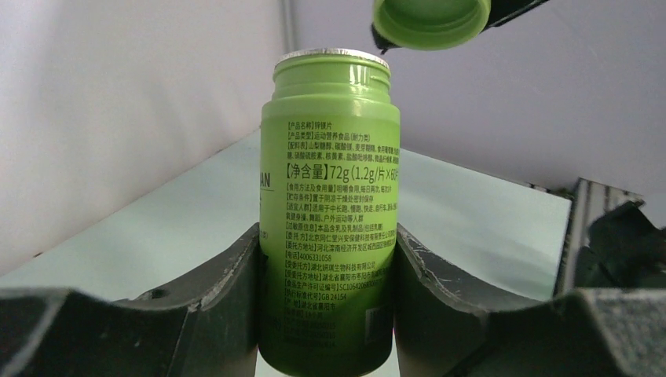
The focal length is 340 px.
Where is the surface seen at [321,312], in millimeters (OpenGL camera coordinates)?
(-4, -37, -100)

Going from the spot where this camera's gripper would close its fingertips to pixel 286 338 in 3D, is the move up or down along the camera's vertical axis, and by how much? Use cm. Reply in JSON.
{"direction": "down", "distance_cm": 2.7}

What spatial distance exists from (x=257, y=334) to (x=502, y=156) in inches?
29.89

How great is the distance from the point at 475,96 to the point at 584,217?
31.2 cm

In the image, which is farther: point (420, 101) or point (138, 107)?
point (420, 101)

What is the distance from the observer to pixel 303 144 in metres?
0.100

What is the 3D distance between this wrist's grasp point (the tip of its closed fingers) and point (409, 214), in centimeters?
48.3

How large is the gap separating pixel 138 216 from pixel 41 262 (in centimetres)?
15.2

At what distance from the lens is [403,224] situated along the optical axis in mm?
590

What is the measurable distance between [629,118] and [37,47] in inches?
37.60

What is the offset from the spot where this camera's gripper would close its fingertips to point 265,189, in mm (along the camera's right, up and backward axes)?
(-21, 19, 40)

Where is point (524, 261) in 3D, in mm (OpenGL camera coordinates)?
(293, -112, -522)

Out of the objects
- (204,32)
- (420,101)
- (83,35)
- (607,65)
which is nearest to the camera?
(83,35)

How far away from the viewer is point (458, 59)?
697 millimetres

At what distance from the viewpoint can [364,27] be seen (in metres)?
0.774

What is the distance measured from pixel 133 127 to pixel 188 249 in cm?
26.3

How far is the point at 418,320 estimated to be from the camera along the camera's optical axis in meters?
0.097

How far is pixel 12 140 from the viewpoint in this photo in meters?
0.489

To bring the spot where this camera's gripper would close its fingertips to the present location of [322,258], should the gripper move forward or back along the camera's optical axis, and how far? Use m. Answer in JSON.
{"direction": "back", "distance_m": 0.049}

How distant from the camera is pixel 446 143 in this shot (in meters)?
0.810

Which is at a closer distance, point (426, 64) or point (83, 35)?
point (83, 35)

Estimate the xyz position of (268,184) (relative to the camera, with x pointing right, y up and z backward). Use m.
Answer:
(-0.021, 0.001, -0.108)

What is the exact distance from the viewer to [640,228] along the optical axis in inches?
14.49

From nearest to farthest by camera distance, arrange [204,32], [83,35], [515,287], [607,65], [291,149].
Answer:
[291,149], [515,287], [83,35], [607,65], [204,32]

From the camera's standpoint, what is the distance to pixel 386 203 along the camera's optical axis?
0.107 m

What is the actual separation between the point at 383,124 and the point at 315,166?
25mm

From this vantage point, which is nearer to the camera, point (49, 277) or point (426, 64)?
point (49, 277)
